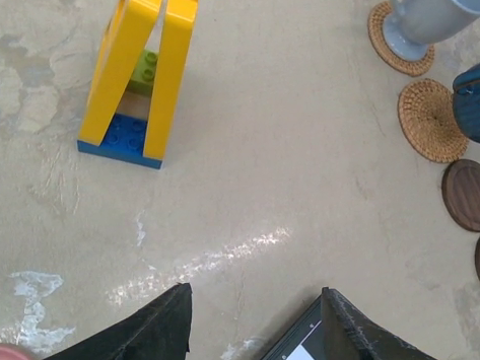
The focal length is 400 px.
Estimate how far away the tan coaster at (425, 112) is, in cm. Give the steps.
Real size ≈ 10.4 cm
Opposite edges: (416, 81), (445, 162)
Size in the image = √((445 - 416)² + (162 - 81)²) = 86 px
Distance from the camera = focal length · real size / size in the image = 400 · 10.4 / 86 = 48.4 cm
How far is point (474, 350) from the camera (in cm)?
42.8
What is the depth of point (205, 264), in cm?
33.3
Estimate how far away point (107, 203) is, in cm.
31.2
